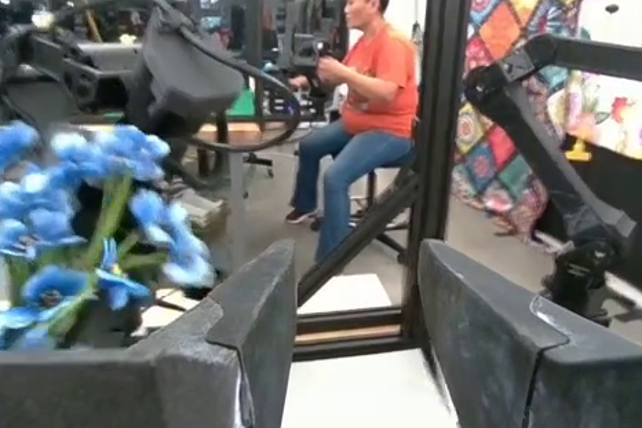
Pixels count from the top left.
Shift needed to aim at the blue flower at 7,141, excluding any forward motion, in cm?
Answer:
16.1 left, then 0.2 up
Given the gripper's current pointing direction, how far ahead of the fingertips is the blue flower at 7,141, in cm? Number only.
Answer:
11.2
